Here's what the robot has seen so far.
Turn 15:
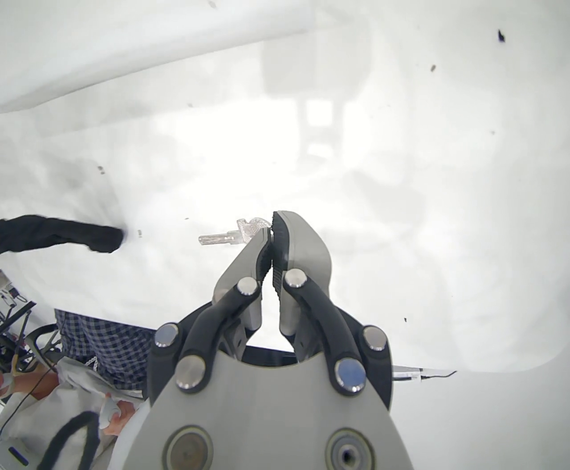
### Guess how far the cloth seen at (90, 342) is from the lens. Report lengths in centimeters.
55.3

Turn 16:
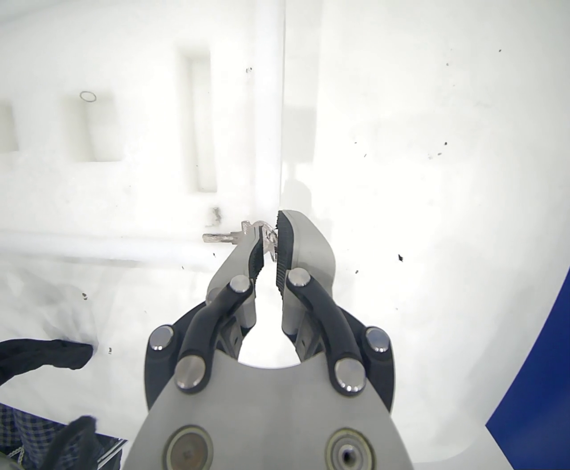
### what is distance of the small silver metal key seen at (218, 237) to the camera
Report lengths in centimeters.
16.7

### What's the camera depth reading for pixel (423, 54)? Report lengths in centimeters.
14.9

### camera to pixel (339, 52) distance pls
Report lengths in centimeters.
15.3

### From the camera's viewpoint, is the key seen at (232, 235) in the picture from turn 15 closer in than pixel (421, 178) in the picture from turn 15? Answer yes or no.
No

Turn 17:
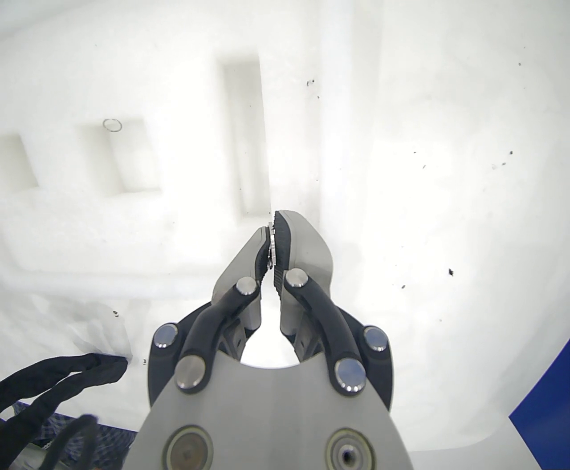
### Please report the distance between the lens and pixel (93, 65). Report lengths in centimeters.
13.6

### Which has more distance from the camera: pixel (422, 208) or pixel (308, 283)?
pixel (422, 208)

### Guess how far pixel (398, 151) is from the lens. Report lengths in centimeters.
14.8

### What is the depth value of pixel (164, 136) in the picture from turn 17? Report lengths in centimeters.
15.3

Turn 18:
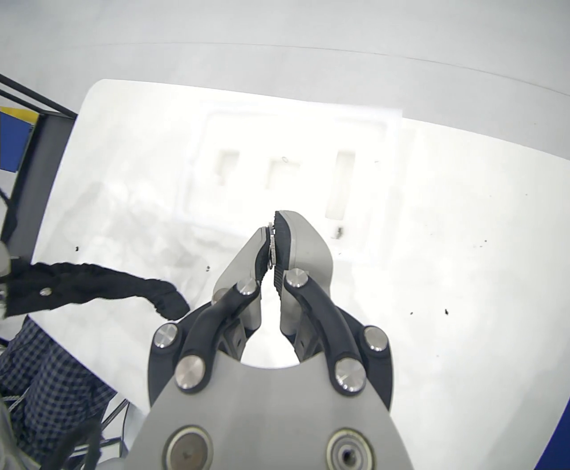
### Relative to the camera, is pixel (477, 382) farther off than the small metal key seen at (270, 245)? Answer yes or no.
Yes

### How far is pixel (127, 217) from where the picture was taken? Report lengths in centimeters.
41.1

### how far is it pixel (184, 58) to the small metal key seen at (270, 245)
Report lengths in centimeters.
159.4

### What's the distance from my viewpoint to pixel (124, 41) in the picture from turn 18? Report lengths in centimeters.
136.3

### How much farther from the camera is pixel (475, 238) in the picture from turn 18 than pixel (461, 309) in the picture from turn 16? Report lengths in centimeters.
4.9

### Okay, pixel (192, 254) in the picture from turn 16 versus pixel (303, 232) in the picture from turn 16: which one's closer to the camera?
pixel (303, 232) in the picture from turn 16

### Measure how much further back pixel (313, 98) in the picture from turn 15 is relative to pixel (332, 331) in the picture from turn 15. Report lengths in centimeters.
8.6

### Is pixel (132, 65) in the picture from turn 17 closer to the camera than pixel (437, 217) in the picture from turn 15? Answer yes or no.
Yes

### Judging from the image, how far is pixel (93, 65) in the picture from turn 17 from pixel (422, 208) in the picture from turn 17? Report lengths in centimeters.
26.4

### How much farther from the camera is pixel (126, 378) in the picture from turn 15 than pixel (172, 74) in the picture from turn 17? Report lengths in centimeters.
49.8

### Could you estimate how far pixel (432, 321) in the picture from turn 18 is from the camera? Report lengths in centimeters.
26.5

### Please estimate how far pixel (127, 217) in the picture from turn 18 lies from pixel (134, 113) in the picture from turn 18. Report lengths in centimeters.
22.0

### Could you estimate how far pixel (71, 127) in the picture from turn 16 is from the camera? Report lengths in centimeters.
15.8

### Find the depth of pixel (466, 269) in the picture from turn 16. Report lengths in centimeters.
19.8

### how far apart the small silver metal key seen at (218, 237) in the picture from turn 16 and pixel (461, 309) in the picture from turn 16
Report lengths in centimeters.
25.9

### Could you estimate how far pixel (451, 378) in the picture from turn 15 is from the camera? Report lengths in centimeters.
123.2

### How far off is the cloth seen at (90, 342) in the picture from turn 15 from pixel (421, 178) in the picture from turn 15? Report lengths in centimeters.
81.5

